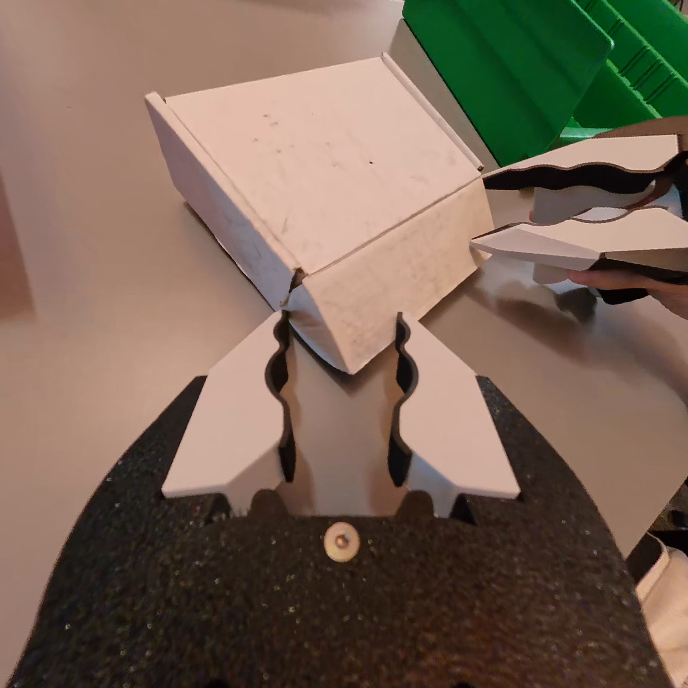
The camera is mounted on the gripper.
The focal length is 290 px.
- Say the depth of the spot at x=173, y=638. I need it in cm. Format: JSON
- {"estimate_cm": 4.0}
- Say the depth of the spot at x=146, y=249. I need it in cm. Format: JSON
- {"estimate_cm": 16.4}
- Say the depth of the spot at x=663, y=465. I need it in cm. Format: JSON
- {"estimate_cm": 20.6}
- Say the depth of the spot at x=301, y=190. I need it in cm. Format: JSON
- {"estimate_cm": 13.6}
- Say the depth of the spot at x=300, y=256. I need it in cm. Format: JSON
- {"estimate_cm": 12.5}
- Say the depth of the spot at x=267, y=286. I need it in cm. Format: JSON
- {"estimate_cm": 15.0}
